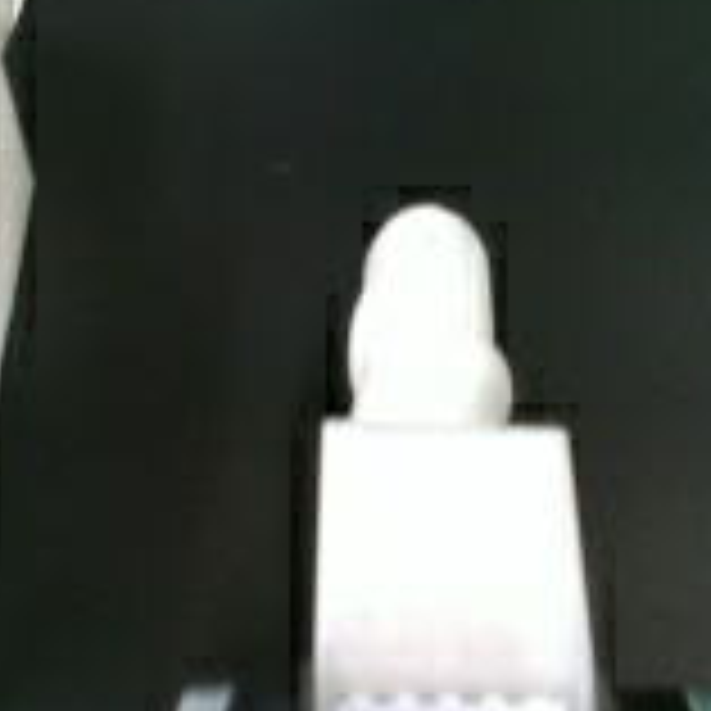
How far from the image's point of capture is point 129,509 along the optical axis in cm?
11.4

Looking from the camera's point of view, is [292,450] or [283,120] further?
[283,120]

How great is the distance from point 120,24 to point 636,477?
11.3 cm

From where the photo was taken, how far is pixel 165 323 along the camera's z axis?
12.6 cm

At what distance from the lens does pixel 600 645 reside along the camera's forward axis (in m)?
0.11

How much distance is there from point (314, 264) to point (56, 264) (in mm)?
45

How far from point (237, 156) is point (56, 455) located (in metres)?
0.05

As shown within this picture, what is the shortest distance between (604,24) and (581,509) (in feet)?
0.24

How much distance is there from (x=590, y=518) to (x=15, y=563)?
0.292 ft

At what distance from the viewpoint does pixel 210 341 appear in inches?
4.93

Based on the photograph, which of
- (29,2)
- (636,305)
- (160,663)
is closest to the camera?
(160,663)

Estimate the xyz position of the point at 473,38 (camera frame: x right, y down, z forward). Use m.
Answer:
(0.026, -0.039, 0.154)

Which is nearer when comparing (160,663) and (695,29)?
(160,663)

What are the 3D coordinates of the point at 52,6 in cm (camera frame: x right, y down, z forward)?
(-6.2, -4.0, 15.3)

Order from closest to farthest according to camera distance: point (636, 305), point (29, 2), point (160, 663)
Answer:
point (160, 663)
point (636, 305)
point (29, 2)

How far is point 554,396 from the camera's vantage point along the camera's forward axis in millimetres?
123

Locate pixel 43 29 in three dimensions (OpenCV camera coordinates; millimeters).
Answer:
(-63, -37, 151)

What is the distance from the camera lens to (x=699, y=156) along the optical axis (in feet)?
0.47

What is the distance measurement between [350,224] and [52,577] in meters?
0.06

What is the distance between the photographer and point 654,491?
0.12 m

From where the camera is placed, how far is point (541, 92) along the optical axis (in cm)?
14.9

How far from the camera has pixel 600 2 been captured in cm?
15.9

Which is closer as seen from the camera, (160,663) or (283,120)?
(160,663)
